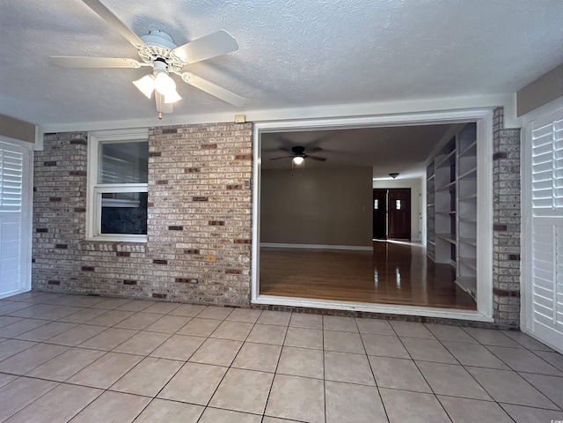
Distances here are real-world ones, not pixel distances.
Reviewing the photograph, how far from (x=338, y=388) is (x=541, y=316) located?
1.99 metres

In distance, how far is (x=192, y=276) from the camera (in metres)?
2.88

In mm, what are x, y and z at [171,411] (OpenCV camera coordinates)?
(-605, 1101, 1329)

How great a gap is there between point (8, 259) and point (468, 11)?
203 inches

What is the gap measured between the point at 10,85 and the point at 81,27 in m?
1.45

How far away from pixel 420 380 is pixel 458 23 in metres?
2.26

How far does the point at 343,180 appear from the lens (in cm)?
708

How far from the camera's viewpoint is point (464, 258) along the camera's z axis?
142 inches

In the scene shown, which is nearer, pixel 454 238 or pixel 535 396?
pixel 535 396

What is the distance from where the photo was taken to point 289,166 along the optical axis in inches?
274

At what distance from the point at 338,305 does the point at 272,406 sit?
57.2 inches

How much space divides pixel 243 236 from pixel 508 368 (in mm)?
2483

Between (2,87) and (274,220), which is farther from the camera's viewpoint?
(274,220)

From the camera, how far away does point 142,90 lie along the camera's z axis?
1.68 m

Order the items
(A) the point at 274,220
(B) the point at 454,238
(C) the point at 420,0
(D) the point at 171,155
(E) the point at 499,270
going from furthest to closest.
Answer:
(A) the point at 274,220, (B) the point at 454,238, (D) the point at 171,155, (E) the point at 499,270, (C) the point at 420,0

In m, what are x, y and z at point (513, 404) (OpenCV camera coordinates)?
(1.36, 1.13, 1.41)

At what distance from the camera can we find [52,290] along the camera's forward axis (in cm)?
324

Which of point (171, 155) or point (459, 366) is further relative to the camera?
point (171, 155)

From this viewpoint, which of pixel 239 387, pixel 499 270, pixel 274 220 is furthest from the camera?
pixel 274 220

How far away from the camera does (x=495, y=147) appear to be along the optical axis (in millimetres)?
2367

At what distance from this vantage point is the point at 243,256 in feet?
9.14

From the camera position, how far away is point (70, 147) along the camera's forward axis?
127 inches

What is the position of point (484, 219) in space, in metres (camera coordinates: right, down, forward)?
(2.05, 0.08, 2.43)
